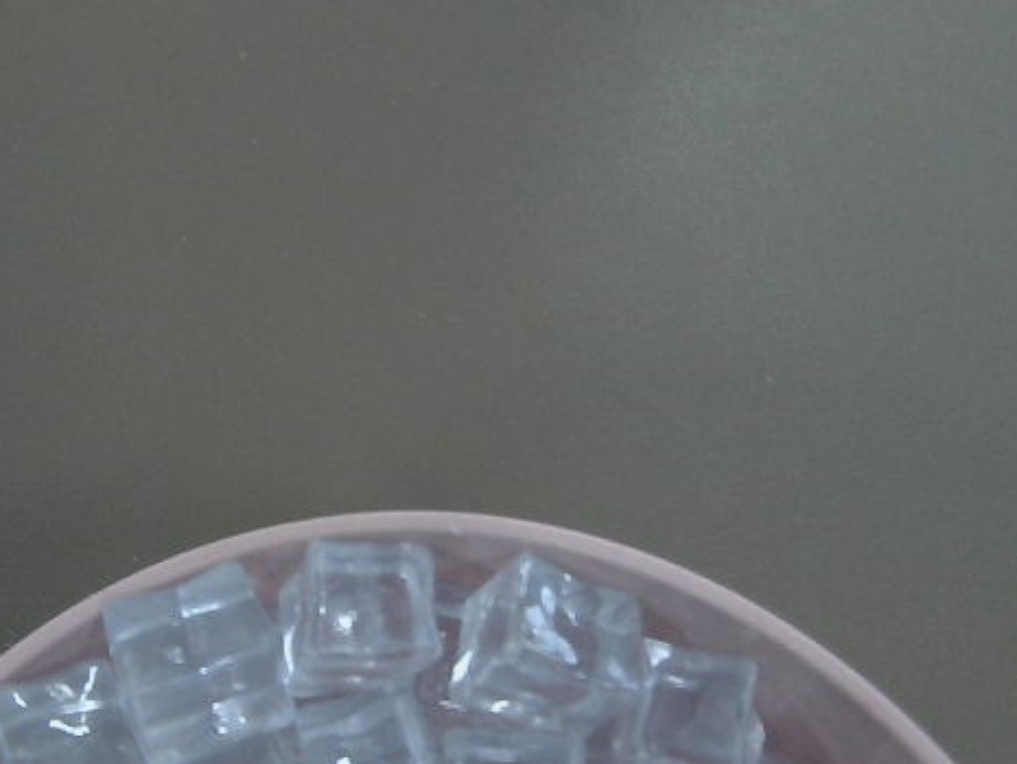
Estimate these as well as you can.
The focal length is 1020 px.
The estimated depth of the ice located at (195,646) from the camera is 16.1 cm.
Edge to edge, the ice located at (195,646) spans 2.5 cm.
